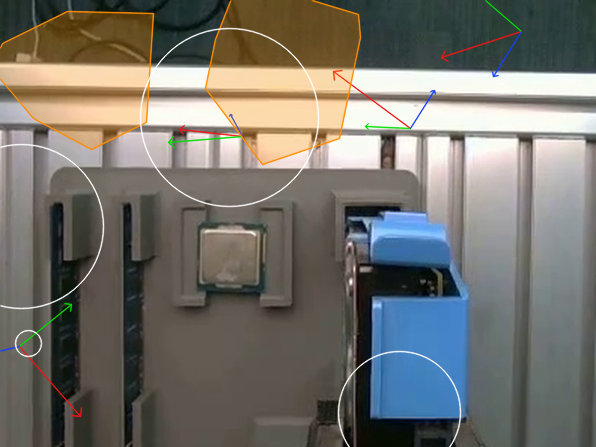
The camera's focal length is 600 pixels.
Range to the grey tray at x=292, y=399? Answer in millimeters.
344 millimeters
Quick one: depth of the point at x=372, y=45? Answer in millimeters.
1152 millimeters
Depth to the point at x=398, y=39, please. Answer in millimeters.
1147 millimeters
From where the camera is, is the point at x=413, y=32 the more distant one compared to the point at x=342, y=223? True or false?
true
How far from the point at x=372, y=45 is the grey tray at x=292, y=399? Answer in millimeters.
937 millimeters
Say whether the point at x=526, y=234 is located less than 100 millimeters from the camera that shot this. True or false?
false
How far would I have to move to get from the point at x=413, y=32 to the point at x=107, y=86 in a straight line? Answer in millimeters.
912 millimeters
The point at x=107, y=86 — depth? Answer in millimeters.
350 millimeters
